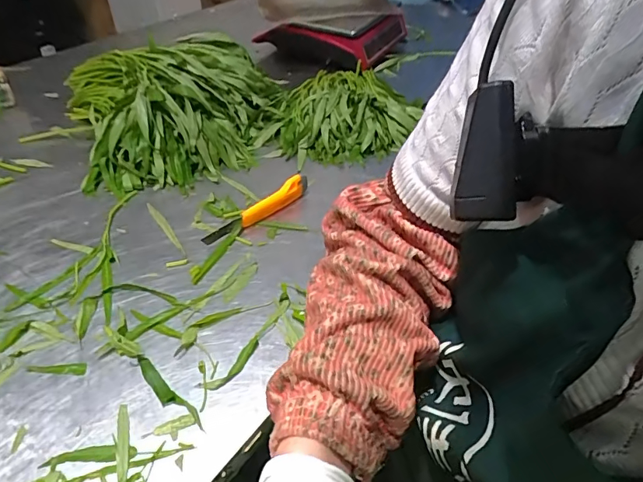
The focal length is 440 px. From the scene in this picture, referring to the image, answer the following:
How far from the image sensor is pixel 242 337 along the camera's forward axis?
20.80 inches

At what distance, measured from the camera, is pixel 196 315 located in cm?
55.2

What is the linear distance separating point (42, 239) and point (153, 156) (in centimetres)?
22.4

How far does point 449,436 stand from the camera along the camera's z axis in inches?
10.32

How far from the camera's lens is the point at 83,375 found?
496 millimetres

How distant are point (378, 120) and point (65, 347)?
62.6 cm

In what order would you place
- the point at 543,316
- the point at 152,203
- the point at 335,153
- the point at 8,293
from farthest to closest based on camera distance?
the point at 335,153 → the point at 152,203 → the point at 8,293 → the point at 543,316

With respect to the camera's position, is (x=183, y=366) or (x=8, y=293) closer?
(x=183, y=366)

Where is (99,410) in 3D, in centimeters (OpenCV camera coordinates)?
(-23.2, 17.8, 46.1)

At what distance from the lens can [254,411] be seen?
47.8 cm

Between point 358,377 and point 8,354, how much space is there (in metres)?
0.47

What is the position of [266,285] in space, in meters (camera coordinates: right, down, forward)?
(-0.074, 0.060, 0.588)

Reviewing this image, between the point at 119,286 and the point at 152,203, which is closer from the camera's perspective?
the point at 119,286

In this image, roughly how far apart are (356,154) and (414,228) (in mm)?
517

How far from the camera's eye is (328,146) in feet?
2.66

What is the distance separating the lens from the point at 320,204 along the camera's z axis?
0.76 meters

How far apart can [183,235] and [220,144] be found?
226 millimetres

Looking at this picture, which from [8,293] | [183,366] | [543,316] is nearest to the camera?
[543,316]

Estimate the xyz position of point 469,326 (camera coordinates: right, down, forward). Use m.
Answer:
(0.089, 0.052, 0.266)

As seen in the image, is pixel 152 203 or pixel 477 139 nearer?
pixel 477 139

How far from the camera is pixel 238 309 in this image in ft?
1.83

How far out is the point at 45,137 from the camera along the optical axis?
35.35 inches

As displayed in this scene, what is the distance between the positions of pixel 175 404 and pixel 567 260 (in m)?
0.41
